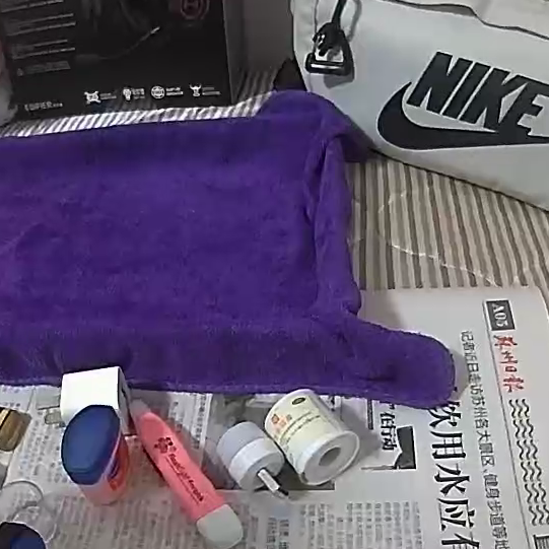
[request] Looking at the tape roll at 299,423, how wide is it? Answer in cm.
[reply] 2.6 cm
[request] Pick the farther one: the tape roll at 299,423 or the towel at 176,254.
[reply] the towel
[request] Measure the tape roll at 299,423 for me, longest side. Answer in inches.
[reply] 1.6 in
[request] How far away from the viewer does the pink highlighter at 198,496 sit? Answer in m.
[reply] 0.253 m
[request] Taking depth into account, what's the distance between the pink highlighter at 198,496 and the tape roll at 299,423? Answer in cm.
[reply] 5.2 cm
